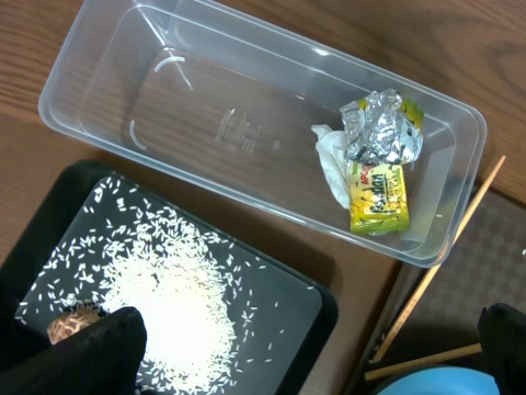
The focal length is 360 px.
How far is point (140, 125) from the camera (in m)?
0.35
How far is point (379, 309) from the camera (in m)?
0.36
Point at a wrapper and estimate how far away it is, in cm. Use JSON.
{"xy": [379, 177], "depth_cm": 32.8}
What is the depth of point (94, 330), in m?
0.08
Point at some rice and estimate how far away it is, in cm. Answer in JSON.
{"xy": [170, 296], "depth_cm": 33.6}
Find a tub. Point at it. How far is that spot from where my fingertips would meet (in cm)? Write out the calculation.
Where the fingertips would meet: pixel (310, 324), depth ≈ 9.5 cm
Tub: pixel (126, 66), depth ≈ 32.1 cm
Ahead = object depth − fingertip depth = 32.1 − 9.5 = 22.6 cm
Right of the fingertips ≈ -16.9 cm
Down from the fingertips ≈ -15.4 cm
Total distance = √(ahead² + right² + down²) = √(22.6² + (-16.9)² + (-15.4)²) = 32.1 cm
